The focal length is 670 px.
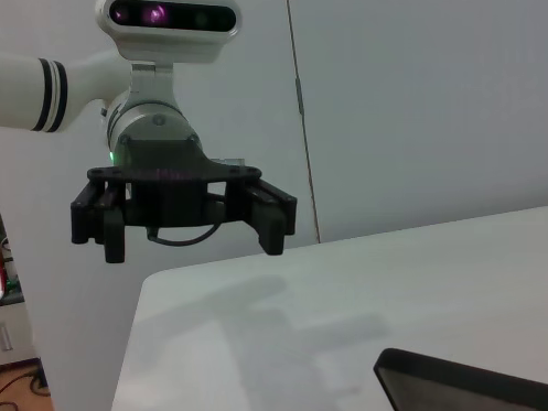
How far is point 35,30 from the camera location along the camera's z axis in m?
0.73

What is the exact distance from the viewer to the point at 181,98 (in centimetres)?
77.1

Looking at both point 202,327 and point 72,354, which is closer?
point 202,327

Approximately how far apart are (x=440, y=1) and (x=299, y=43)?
166 millimetres

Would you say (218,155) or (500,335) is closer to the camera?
(500,335)

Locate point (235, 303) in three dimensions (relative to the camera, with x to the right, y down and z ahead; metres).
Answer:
(-0.040, 0.103, 0.701)

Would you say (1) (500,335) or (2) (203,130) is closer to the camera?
(1) (500,335)

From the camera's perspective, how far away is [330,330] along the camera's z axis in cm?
62.4

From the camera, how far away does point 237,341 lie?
0.62 m

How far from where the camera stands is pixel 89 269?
2.750 ft

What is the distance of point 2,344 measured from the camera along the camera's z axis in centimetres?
190.4

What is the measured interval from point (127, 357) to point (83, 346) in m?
0.29

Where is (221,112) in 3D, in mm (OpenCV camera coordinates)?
(-62, -109, 780)

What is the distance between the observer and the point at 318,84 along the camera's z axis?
0.78m

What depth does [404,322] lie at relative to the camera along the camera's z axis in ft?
2.04

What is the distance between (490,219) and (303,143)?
258 mm

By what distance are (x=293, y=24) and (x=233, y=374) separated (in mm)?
397

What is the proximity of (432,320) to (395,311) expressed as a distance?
4.0 cm

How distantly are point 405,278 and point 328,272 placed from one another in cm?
8.7

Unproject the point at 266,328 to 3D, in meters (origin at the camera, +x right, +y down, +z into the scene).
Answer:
(-0.007, 0.118, 0.641)

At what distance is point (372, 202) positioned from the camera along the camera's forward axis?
836mm
